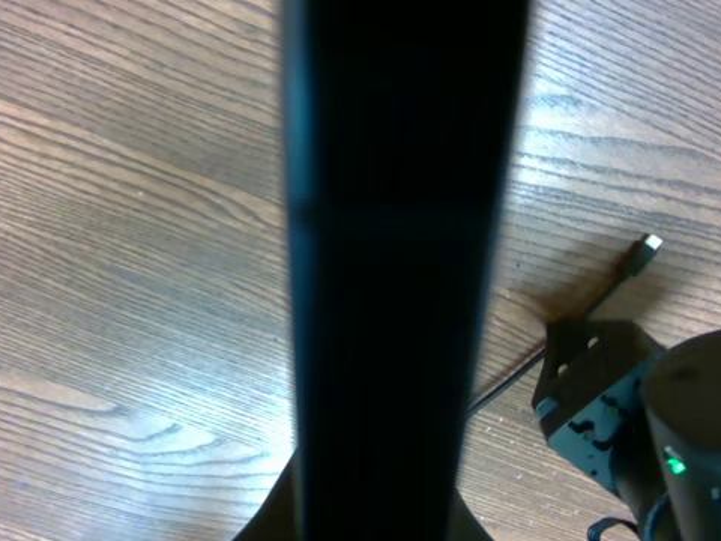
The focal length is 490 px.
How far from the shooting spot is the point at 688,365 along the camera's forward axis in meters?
0.138

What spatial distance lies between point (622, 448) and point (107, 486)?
1.056 ft

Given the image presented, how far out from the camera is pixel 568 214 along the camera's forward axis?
301mm

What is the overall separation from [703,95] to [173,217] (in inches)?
12.58

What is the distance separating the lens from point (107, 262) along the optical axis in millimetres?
293

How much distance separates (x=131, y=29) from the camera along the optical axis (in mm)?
262

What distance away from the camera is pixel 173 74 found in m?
0.269

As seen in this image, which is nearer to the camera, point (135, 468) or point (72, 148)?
point (72, 148)

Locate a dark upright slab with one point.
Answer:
(406, 271)

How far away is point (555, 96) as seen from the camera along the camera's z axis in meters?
0.284

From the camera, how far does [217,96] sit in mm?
273

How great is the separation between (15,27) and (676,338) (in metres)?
0.440

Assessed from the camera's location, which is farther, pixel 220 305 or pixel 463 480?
pixel 463 480

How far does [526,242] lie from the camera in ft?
0.998

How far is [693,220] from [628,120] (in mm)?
77

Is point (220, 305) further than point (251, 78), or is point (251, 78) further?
point (220, 305)

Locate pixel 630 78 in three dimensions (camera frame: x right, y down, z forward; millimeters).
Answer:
(155, -110, 283)

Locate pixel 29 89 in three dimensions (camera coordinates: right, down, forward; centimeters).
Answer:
(-18.6, -10.2, 26.7)
